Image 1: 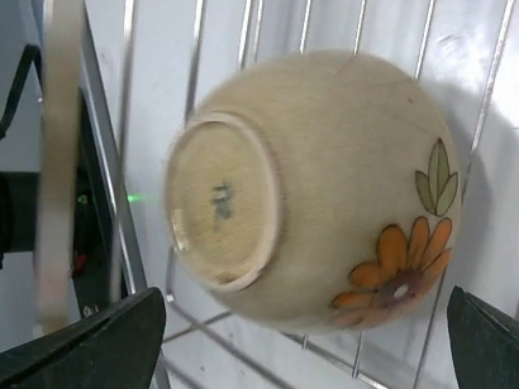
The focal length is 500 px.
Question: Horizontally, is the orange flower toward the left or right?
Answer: right

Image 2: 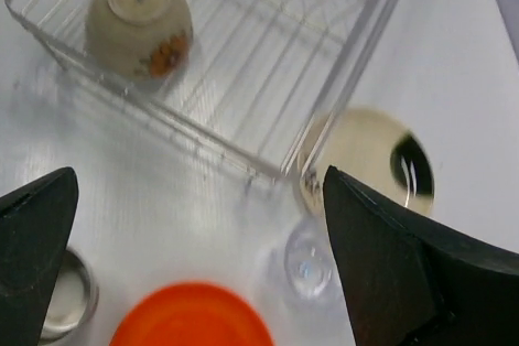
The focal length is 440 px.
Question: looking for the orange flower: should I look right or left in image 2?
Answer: left

